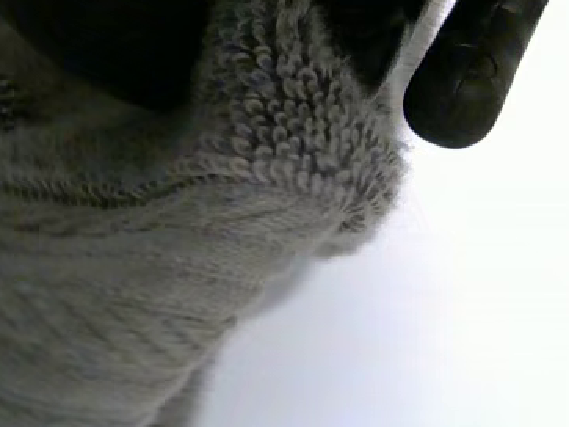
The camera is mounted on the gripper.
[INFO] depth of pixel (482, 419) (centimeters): 20
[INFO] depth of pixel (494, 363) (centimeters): 21
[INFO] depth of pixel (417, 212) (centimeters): 22
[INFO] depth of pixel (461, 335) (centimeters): 21
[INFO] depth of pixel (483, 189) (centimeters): 25
